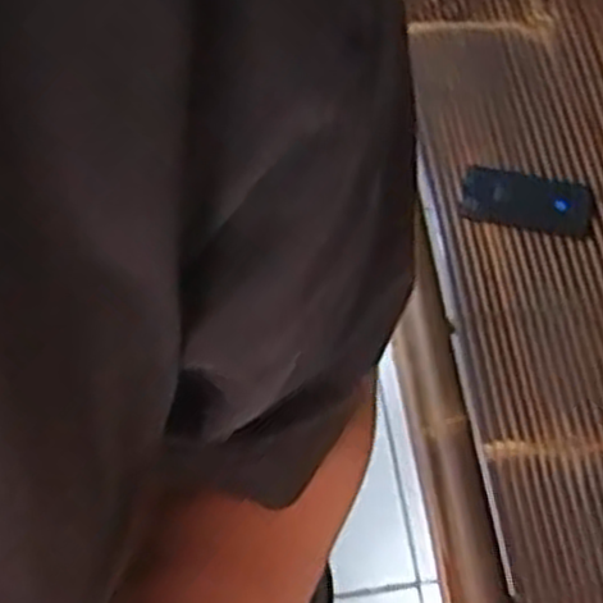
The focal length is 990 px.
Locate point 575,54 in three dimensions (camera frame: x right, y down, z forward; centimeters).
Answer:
(36.2, -32.4, 131.8)

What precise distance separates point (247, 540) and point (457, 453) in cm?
79.6

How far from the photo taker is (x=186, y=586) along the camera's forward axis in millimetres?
284

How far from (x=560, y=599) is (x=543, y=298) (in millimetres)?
355

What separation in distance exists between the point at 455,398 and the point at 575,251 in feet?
0.84

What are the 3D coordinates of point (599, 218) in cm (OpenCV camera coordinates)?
(36.7, -10.2, 121.2)

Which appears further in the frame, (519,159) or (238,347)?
(519,159)

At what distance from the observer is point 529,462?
1.05 m

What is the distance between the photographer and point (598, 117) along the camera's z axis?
4.172ft

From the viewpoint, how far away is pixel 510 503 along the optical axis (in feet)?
3.41

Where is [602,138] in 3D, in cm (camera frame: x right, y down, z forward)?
(38.0, -20.4, 125.3)

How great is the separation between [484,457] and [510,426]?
0.05 m

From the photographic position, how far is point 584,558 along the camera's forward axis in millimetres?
1016

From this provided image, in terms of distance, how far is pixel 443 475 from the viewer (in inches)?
41.22

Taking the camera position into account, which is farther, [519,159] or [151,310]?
[519,159]

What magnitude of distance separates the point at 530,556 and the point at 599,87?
0.63m

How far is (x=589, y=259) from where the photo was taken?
3.909 feet

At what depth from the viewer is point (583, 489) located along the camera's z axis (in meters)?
1.04

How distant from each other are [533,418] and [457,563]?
0.608 feet

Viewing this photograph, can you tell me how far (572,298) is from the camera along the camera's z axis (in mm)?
1165
